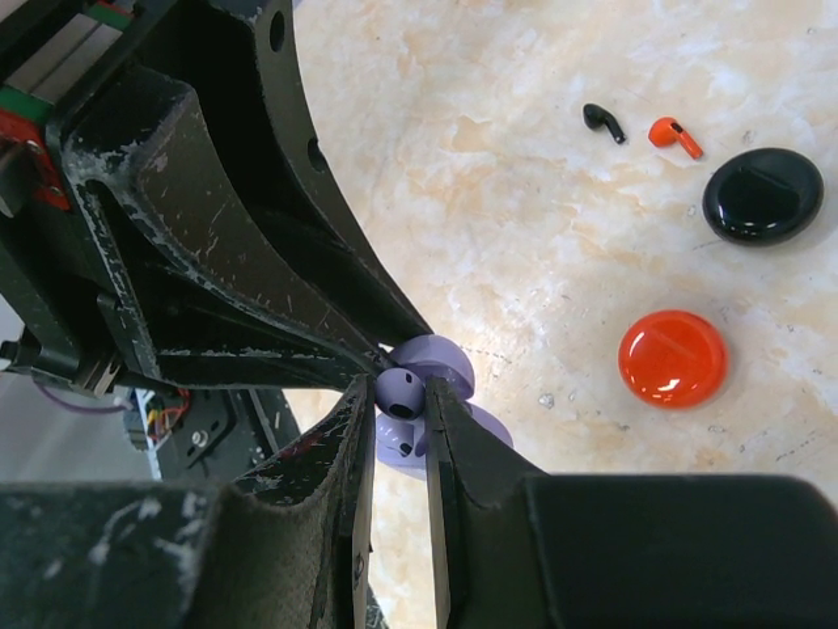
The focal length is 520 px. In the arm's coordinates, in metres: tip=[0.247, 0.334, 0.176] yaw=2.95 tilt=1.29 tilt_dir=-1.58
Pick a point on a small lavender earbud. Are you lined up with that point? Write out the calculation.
Small lavender earbud: at (401, 389)
Spot straight below the gripper: (406, 388)
Gap right in the picture: about 0.004 m
Gap up in the picture: about -0.002 m
Picture right, in the arm's axes = (cos(yaw), sin(yaw)) = (cos(2.95), sin(2.95)) = (-0.982, 0.190)
Picture up, in the arm's axes = (-sin(yaw), cos(yaw)) = (-0.190, -0.982)
Move = gap right * picture right + gap up * picture up = 0.004 * (-0.982, 0.190) + (-0.002) * (-0.190, -0.982) = (-0.004, 0.003) m
Goal = tip + move = (0.247, 0.334) + (-0.004, 0.003) = (0.243, 0.337) m
Length of the move = sqrt((-0.004)^2 + 0.003^2) = 0.005 m
Lined up (within 0.02 m)? 0.005 < 0.02, so yes
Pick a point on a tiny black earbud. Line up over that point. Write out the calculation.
Tiny black earbud: at (604, 122)
Spot straight below the gripper: (406, 388)
Gap right in the picture: about 0.046 m
Gap up in the picture: about 0.190 m
Picture right, in the arm's axes = (cos(yaw), sin(yaw)) = (cos(2.95), sin(2.95)) = (-0.982, 0.190)
Picture up, in the arm's axes = (-sin(yaw), cos(yaw)) = (-0.190, -0.982)
Move = gap right * picture right + gap up * picture up = 0.046 * (-0.982, 0.190) + 0.190 * (-0.190, -0.982) = (-0.081, -0.178) m
Goal = tip + move = (0.247, 0.334) + (-0.081, -0.178) = (0.166, 0.156) m
Length of the move = sqrt((-0.081)^2 + (-0.178)^2) = 0.196 m
Lined up to begin with (within 0.02 m)? 0.196 >= 0.02, so no
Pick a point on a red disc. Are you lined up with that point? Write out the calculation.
Red disc: at (672, 358)
Spot straight below the gripper: (406, 388)
Gap right in the picture: about 0.060 m
Gap up in the picture: about 0.035 m
Picture right, in the arm's axes = (cos(yaw), sin(yaw)) = (cos(2.95), sin(2.95)) = (-0.982, 0.190)
Picture up, in the arm's axes = (-sin(yaw), cos(yaw)) = (-0.190, -0.982)
Move = gap right * picture right + gap up * picture up = 0.060 * (-0.982, 0.190) + 0.035 * (-0.190, -0.982) = (-0.066, -0.023) m
Goal = tip + move = (0.247, 0.334) + (-0.066, -0.023) = (0.181, 0.311) m
Length of the move = sqrt((-0.066)^2 + (-0.023)^2) = 0.070 m
Lined up (within 0.02 m)? 0.070 >= 0.02, so no
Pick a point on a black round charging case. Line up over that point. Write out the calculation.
Black round charging case: at (762, 195)
Spot straight below the gripper: (406, 388)
Gap right in the picture: about 0.112 m
Gap up in the picture: about 0.107 m
Picture right, in the arm's axes = (cos(yaw), sin(yaw)) = (cos(2.95), sin(2.95)) = (-0.982, 0.190)
Picture up, in the arm's axes = (-sin(yaw), cos(yaw)) = (-0.190, -0.982)
Move = gap right * picture right + gap up * picture up = 0.112 * (-0.982, 0.190) + 0.107 * (-0.190, -0.982) = (-0.130, -0.084) m
Goal = tip + move = (0.247, 0.334) + (-0.130, -0.084) = (0.117, 0.250) m
Length of the move = sqrt((-0.130)^2 + (-0.084)^2) = 0.155 m
Lined up to begin with (within 0.02 m)? 0.155 >= 0.02, so no
